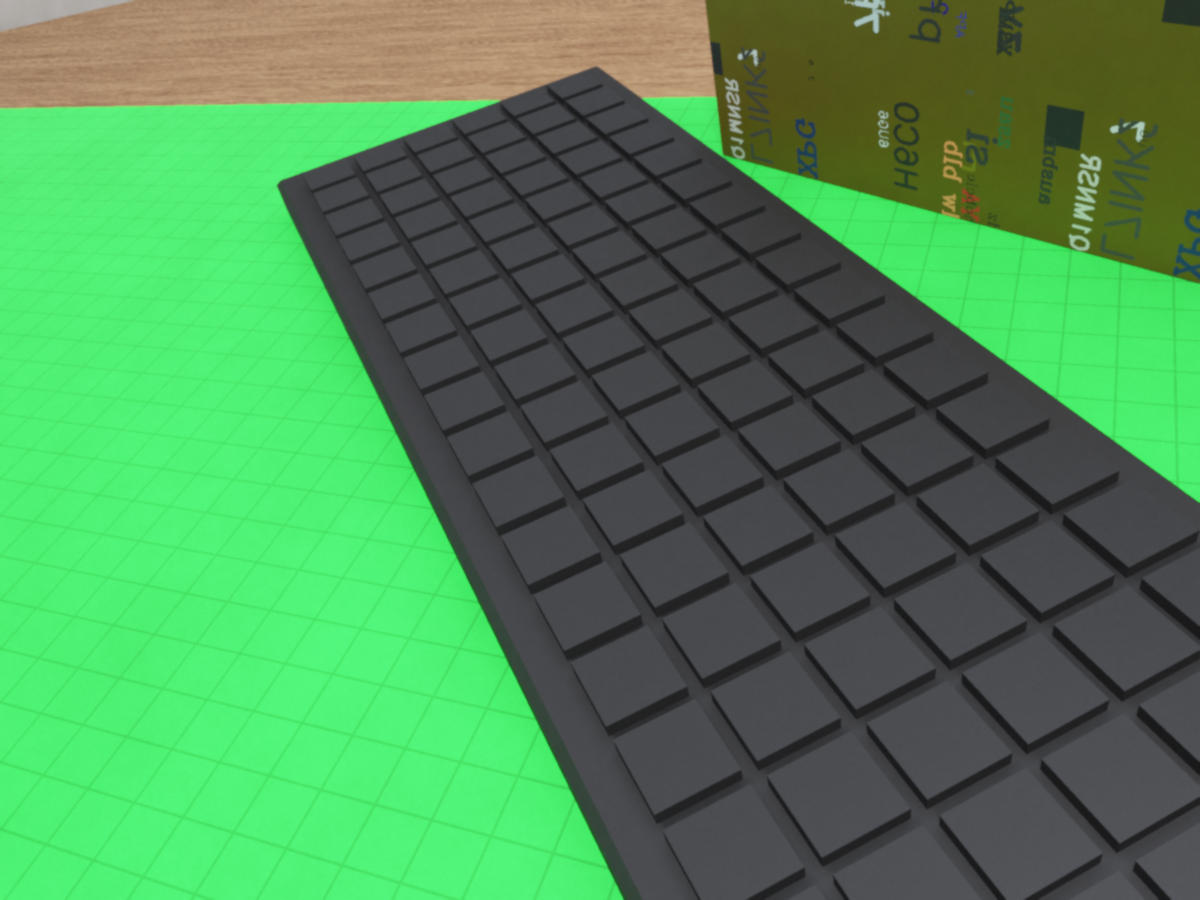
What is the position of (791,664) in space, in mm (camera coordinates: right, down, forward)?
(34, 38, 187)

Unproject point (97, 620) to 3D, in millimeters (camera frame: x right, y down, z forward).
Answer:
(-119, 40, 252)

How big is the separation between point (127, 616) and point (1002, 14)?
0.845ft

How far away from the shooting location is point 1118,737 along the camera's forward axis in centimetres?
16.6

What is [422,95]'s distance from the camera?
221.9 cm

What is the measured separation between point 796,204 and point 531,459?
0.144 metres

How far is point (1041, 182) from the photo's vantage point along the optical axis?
284mm

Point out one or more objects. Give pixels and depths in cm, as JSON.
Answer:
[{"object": "keyboard", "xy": [768, 524], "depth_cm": 21.3}]

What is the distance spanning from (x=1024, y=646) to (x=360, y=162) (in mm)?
282

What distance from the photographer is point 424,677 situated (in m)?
0.222

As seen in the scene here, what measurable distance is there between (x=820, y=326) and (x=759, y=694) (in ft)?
0.361

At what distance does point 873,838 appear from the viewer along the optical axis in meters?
0.164

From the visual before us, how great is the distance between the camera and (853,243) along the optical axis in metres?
0.311

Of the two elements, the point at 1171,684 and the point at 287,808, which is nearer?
the point at 1171,684

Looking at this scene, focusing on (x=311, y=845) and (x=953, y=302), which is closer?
(x=311, y=845)

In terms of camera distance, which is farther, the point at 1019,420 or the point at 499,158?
the point at 499,158

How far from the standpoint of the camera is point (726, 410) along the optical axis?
0.789 feet

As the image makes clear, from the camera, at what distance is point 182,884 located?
0.643 ft
